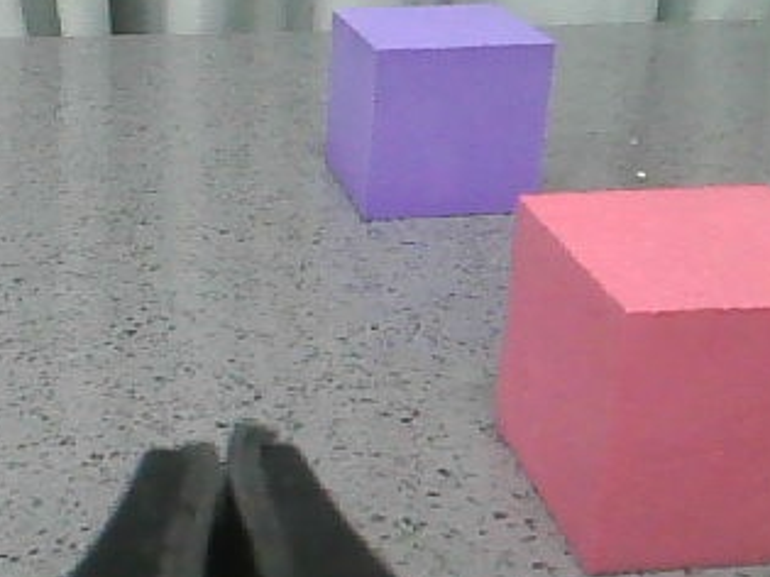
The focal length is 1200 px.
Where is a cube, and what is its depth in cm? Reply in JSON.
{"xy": [712, 363], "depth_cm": 22.3}
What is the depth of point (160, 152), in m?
0.471
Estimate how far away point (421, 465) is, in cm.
27.4
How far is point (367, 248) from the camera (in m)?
0.387
